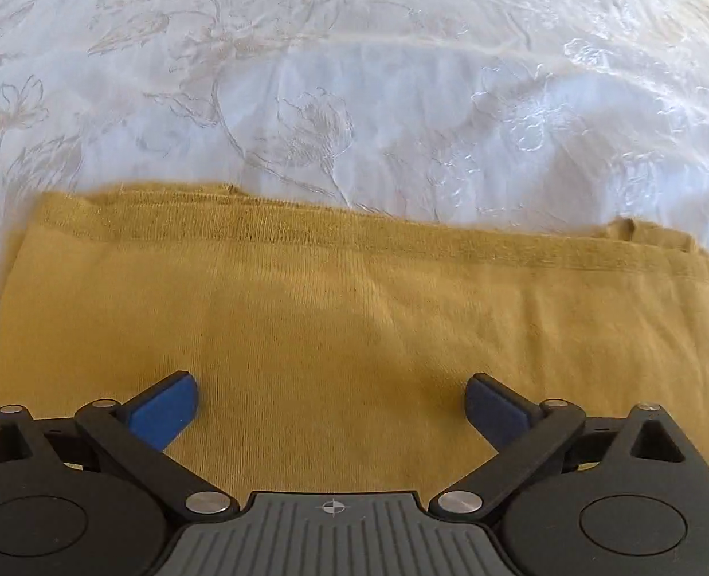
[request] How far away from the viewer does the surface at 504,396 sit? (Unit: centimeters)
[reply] From the viewpoint of this photo, the surface at 504,396 is 11.7 centimeters away.
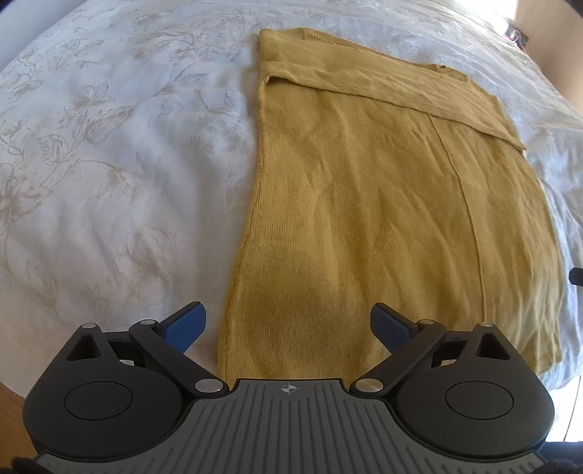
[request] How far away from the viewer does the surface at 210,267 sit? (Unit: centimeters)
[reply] From the viewpoint of this photo, the surface at 210,267 is 17.8 centimeters away.
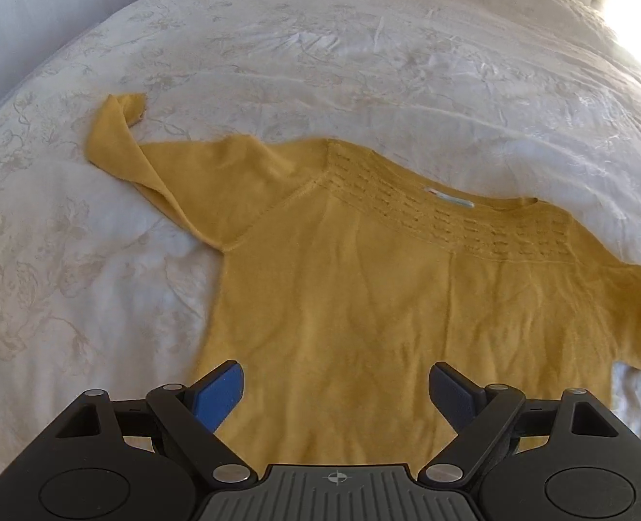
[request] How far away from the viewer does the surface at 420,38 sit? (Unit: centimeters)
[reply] From the viewpoint of this photo, the surface at 420,38 is 59.6 centimeters away.
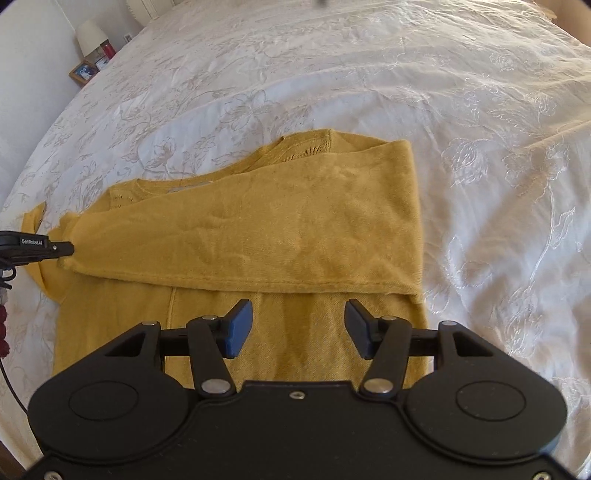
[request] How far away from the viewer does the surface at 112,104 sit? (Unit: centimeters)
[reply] From the viewpoint of this photo, the surface at 112,104 is 52.6 centimeters away.
